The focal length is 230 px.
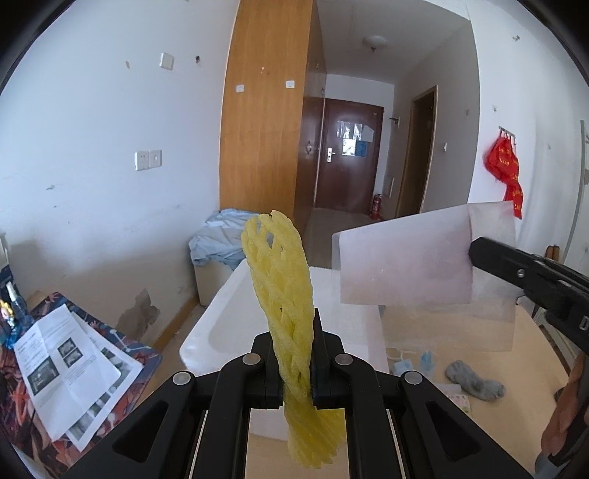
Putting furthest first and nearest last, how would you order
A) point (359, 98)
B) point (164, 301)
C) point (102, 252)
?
point (359, 98) → point (164, 301) → point (102, 252)

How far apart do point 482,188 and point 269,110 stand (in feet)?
5.290

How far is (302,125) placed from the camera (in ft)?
4.561

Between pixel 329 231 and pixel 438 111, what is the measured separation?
2062 millimetres

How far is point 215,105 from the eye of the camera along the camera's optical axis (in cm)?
122.8

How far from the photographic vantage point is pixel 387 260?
14.1 centimetres

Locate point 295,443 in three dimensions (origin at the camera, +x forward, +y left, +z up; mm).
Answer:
(82, 0, -90)

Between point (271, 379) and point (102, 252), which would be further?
point (102, 252)

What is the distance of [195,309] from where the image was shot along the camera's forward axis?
1446 mm

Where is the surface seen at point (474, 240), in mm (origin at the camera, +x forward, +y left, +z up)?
(107, -109, 10)

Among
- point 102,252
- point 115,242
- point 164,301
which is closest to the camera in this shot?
point 102,252

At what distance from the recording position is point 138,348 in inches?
12.18

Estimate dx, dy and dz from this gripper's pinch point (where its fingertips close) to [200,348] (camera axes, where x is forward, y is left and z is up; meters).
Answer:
(0.035, 0.079, -0.042)

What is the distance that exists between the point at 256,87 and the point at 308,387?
170.0 centimetres

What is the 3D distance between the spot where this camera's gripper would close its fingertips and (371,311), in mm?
127

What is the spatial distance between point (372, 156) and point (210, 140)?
3.019m

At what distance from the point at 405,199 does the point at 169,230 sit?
2.706m

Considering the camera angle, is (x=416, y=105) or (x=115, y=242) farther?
(x=416, y=105)

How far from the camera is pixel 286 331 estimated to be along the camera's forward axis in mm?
74

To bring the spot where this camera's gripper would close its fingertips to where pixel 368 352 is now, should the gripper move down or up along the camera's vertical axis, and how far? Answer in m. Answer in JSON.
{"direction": "down", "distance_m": 0.048}

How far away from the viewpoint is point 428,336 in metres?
0.394

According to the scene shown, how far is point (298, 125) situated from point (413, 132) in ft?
6.036

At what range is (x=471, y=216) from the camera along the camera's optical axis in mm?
108

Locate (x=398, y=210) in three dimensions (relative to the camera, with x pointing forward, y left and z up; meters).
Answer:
(2.819, -1.389, 0.622)

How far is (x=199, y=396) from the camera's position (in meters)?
0.063

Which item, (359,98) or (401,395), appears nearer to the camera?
(401,395)

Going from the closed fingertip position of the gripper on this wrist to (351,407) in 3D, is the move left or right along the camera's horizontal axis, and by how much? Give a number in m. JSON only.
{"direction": "right", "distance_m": 0.017}
